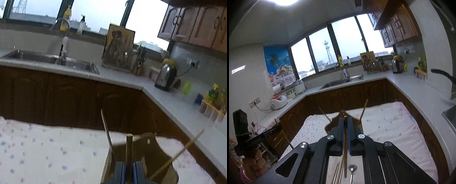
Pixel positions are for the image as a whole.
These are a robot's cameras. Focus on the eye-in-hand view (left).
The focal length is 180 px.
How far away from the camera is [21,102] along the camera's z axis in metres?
1.164

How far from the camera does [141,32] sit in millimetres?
1757

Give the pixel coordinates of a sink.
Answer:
(51, 58)

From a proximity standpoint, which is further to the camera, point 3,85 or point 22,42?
point 22,42

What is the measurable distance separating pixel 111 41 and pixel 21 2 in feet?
3.612

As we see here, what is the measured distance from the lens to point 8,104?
3.799ft

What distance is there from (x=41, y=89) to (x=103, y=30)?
899 millimetres

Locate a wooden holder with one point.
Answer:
[155, 155]

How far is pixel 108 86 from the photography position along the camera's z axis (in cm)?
120.8

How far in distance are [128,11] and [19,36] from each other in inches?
43.78

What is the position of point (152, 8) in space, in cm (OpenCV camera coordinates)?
(38.2, -87.6, 169.7)

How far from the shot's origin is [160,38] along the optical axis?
1.747 m

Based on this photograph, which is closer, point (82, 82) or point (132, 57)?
point (82, 82)

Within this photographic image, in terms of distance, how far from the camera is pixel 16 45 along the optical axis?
1599 mm

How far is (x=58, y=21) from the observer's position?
5.346ft

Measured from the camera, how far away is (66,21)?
1.629m

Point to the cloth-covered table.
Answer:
[25,172]

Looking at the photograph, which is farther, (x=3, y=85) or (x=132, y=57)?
(x=132, y=57)

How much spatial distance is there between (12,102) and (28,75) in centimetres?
24.2

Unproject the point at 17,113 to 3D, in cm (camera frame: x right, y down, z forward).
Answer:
(-70.1, 13.3, 117.7)
